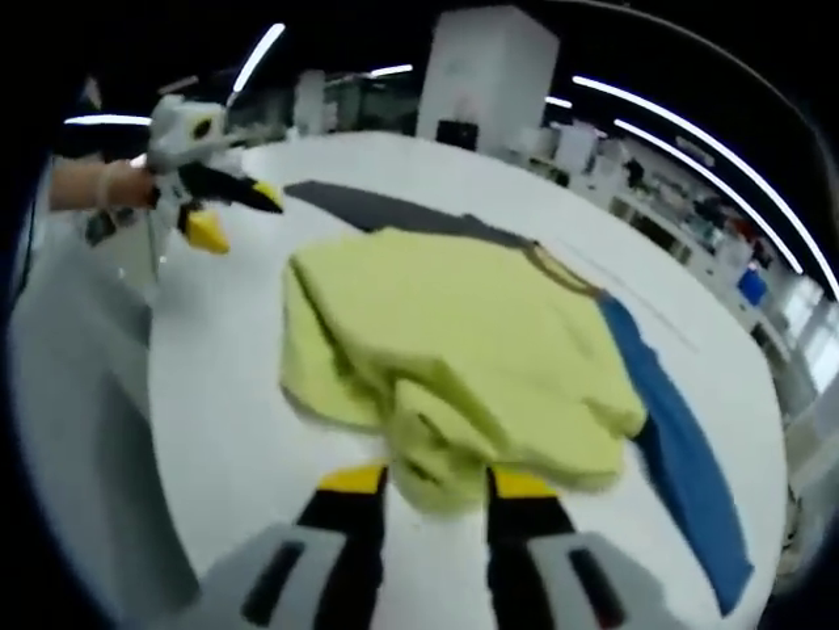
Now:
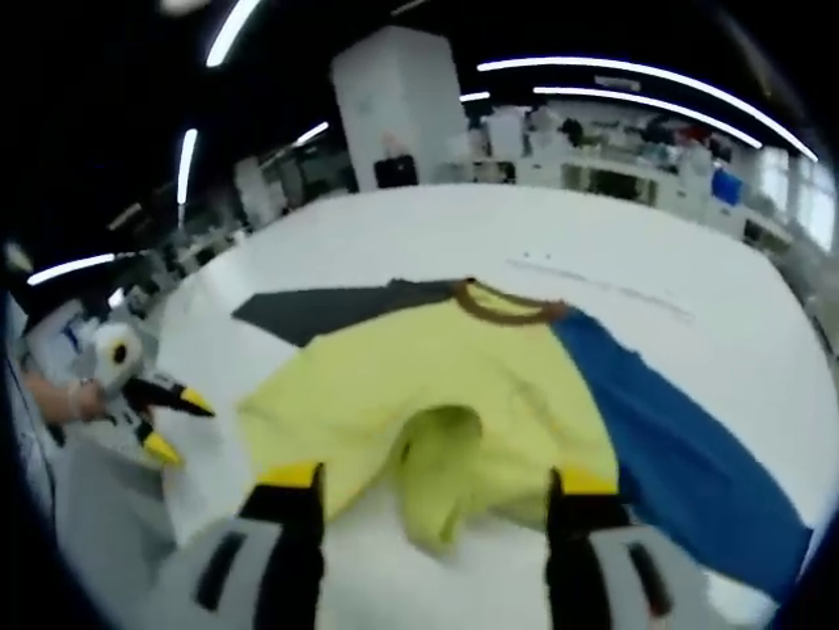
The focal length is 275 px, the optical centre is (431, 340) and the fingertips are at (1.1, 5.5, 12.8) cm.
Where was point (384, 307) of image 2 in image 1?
[459, 231]
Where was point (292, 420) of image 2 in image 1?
[344, 289]
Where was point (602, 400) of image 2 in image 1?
[630, 369]
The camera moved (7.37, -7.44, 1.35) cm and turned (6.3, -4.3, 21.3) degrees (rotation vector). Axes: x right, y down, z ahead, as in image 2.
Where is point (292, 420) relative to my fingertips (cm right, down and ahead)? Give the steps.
Same point in image 1: (344, 289)
Lens distortion: too large to triangulate
Depth by eye ≈ 22.2 cm
Right of the camera ≈ -12.7 cm
Down from the camera ≈ 7.4 cm
Offset = (right, down, depth) − fingertips = (-12.7, 7.4, 22.2) − (1.1, 5.5, 12.8) = (-13.8, 1.9, 9.4) cm
Is that point where the fingertips would close? no
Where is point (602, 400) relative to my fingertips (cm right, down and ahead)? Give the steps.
Same point in image 1: (630, 369)
Lens distortion: too large to triangulate
Depth by eye ≈ 19.3 cm
Right of the camera ≈ 14.1 cm
Down from the camera ≈ 5.0 cm
Offset = (right, down, depth) − fingertips = (14.1, 5.0, 19.3) − (1.1, 5.5, 12.8) = (13.0, -0.5, 6.5) cm
Is that point where the fingertips would close? no
